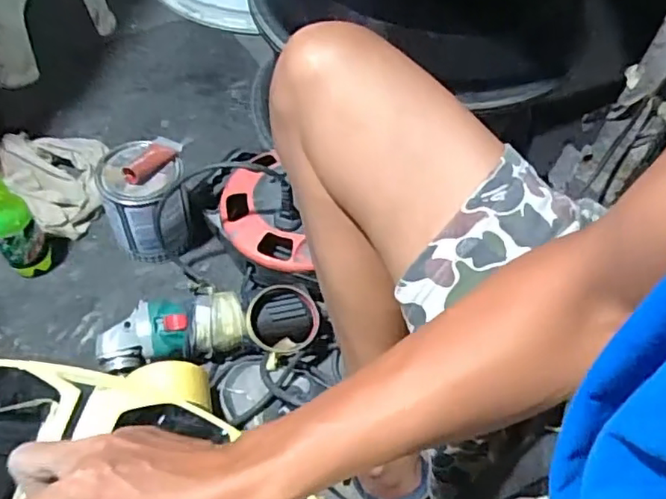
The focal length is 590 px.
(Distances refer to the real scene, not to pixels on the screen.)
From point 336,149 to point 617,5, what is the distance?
0.482 meters

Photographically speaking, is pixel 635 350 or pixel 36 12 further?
pixel 36 12

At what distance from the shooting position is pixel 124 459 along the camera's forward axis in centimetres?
32.4

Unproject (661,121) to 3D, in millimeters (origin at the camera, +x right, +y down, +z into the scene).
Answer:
(301, -118, 542)

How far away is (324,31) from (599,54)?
47.9cm

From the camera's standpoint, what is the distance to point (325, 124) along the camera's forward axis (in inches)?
17.24

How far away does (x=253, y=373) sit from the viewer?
67.9 cm

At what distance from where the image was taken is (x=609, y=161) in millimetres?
600

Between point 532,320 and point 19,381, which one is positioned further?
point 19,381

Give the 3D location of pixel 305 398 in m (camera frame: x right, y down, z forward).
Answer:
(-0.031, 0.168, 0.665)

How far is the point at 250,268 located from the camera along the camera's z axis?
31.26 inches

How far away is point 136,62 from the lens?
105.5cm

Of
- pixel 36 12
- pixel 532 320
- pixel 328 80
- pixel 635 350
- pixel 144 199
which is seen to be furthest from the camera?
pixel 36 12

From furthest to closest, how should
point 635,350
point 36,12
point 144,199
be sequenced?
point 36,12
point 144,199
point 635,350

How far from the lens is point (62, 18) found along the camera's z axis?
3.228ft

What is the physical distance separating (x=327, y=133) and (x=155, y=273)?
449mm

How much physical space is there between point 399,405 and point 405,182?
17.8 centimetres

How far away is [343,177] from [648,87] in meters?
0.298

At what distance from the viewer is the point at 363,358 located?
21.10 inches

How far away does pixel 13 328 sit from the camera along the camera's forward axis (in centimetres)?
75.2

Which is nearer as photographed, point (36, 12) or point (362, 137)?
point (362, 137)

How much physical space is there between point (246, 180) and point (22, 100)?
504 millimetres

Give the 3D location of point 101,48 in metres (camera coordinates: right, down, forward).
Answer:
(-0.412, -0.358, 1.050)
